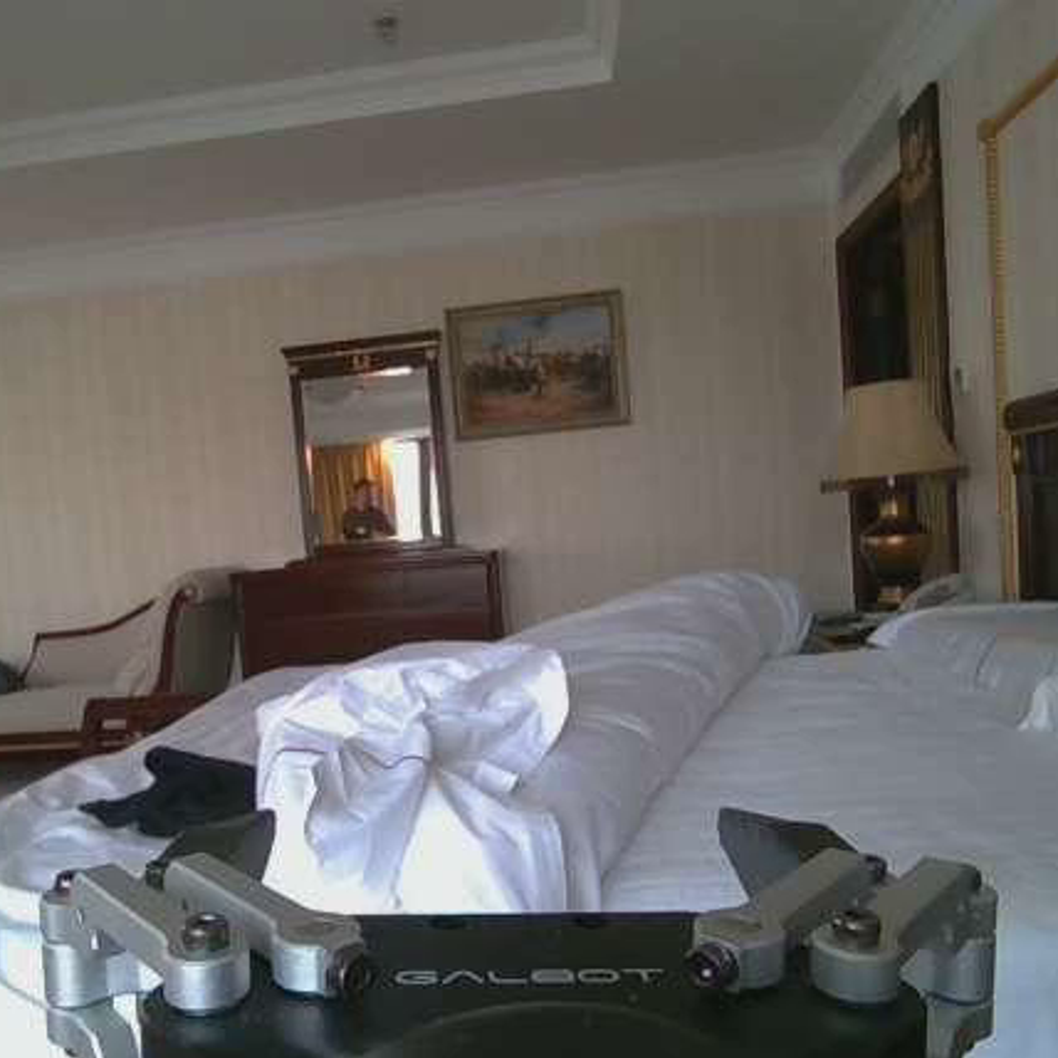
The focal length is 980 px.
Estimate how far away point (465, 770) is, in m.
1.058
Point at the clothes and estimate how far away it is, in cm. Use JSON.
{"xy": [166, 792], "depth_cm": 123.6}
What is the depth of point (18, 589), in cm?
481.8
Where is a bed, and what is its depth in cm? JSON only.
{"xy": [1036, 839], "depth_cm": 107.5}
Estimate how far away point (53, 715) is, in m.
4.077
